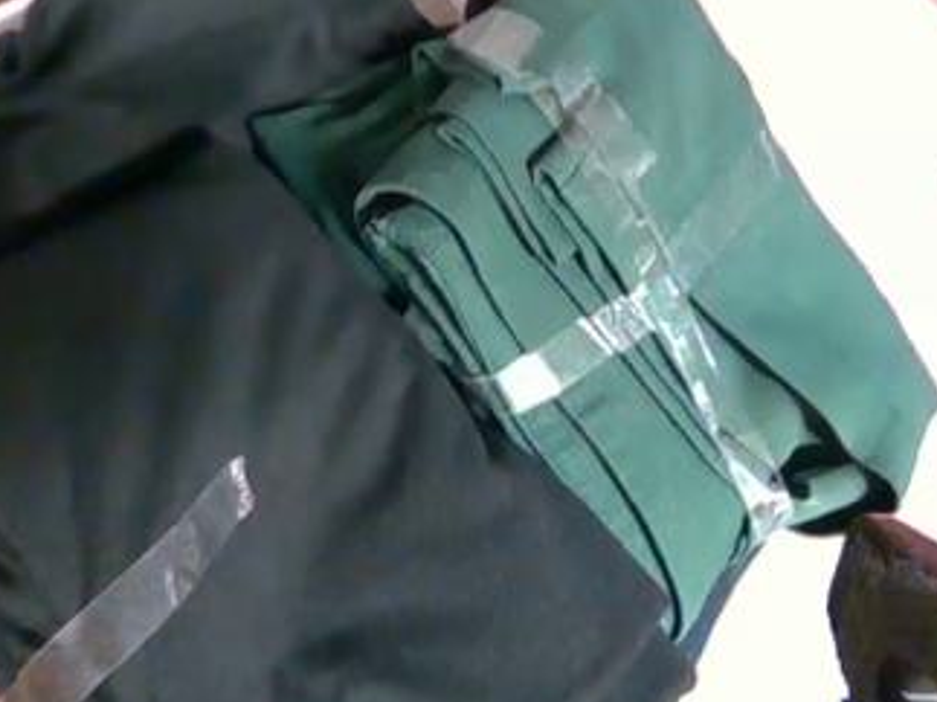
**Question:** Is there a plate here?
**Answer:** No, there is no plate in view.

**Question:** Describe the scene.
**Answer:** A folded green cloth item, held with strips of clear tape, lies next to a dark grey or black cloth item. Another strip of clear tape is on the dark fabric at the lower left. The background is very bright and pale, and a dark object shows at the lower right edge.

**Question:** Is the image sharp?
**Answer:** No, it looks soft and somewhat blurry.

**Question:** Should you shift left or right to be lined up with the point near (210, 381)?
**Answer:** left

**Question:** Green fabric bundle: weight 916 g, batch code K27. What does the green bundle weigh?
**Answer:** 916 g

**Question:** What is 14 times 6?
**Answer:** 84

